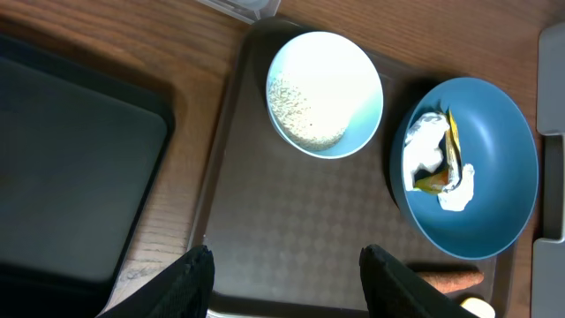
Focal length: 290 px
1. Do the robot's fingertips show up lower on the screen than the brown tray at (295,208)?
Yes.
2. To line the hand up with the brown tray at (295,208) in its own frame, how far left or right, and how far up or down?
1.2 cm right and 10.7 cm down.
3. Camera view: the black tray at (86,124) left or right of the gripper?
Left.
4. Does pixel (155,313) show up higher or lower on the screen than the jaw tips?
Lower.
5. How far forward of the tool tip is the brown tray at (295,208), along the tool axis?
17.8 cm.
